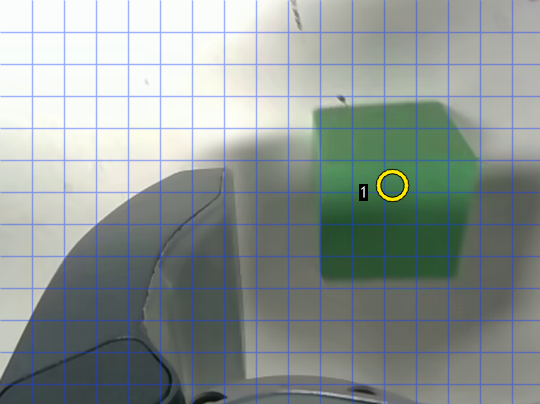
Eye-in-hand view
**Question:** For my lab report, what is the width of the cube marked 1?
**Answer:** 0.040 m

